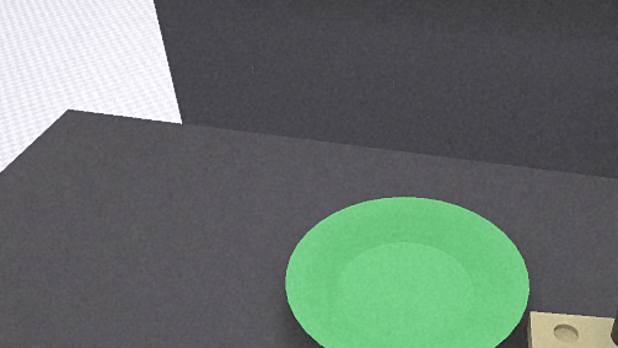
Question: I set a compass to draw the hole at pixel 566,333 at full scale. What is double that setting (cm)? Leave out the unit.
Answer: 2.1

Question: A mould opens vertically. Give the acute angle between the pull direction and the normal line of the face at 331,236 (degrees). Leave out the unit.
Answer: 28

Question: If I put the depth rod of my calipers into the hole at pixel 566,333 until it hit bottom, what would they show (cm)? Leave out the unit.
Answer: 0.6

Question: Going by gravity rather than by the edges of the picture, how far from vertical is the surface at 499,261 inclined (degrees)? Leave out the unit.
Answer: 62

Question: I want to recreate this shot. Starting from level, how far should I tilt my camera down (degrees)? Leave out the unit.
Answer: 37

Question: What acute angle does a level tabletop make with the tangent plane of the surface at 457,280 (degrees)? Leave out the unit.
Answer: 0

